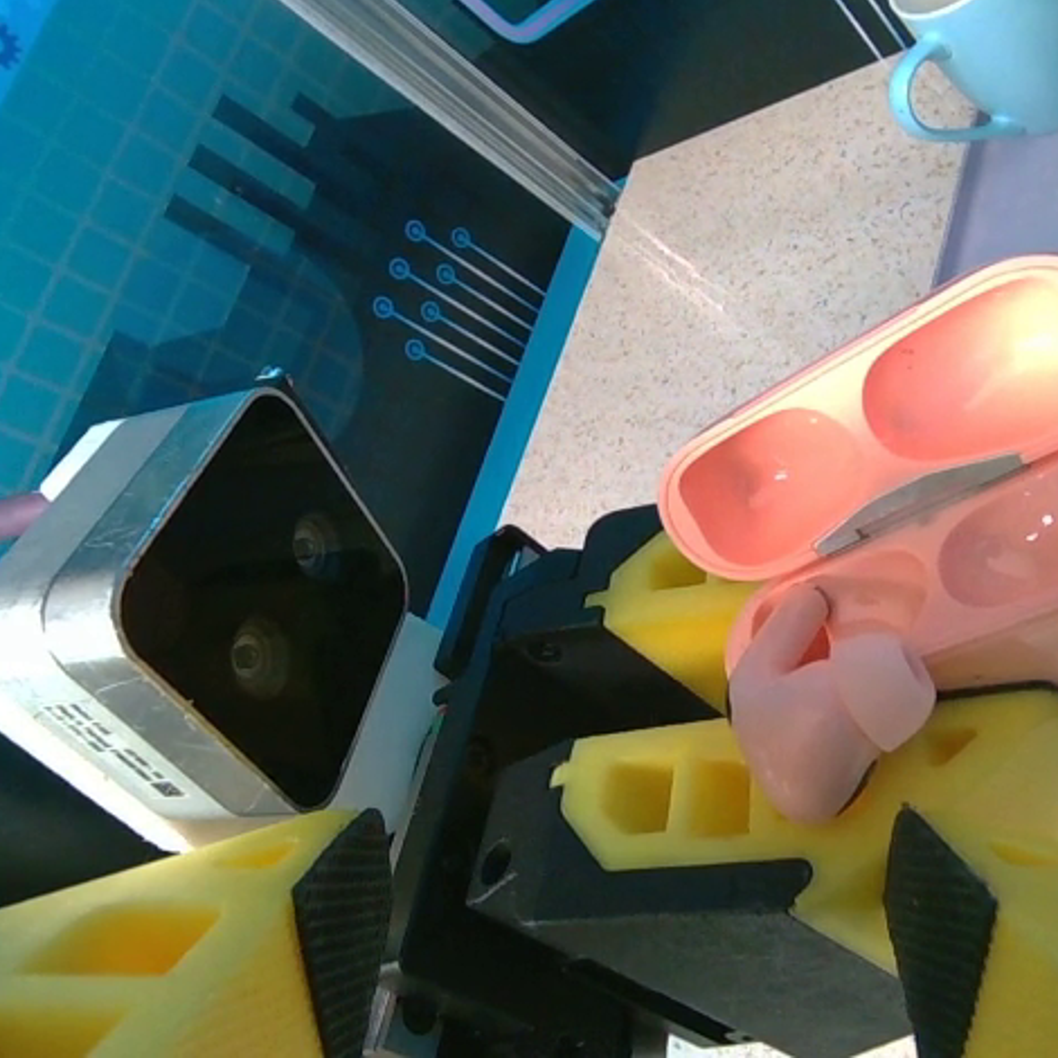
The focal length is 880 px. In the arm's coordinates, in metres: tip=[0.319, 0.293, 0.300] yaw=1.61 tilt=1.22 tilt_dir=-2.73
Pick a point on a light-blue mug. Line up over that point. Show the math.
Light-blue mug: pixel (1027, 46)
Spot straight below the gripper: (698, 870)
Offset right in the picture: about 0.055 m
Offset up in the picture: about 0.388 m
Picture right, in the arm's axes = (cos(yaw), sin(yaw)) = (cos(1.61), sin(1.61)) = (-0.039, 0.999)
Picture up, in the arm's axes = (-sin(yaw), cos(yaw)) = (-0.999, -0.039)
Move = offset right * picture right + offset up * picture up = 0.055 * (-0.039, 0.999) + 0.388 * (-0.999, -0.039) = (-0.390, 0.040) m
Target = tip + move = (0.319, 0.293) + (-0.390, 0.040) = (-0.071, 0.333) m
Distance to move = sqrt((-0.390)^2 + 0.040^2) = 0.392 m
Lined up before moving (within 0.02 m)? 0.392 >= 0.02, so no
